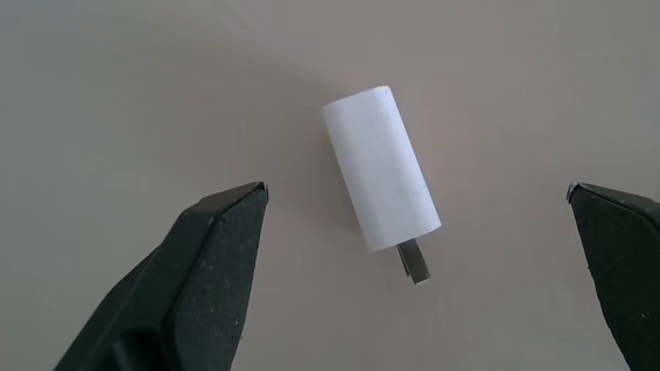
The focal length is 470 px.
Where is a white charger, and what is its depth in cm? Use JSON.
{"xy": [380, 168], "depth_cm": 14.2}
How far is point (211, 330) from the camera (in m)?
0.070
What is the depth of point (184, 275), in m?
0.064
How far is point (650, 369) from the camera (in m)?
0.074
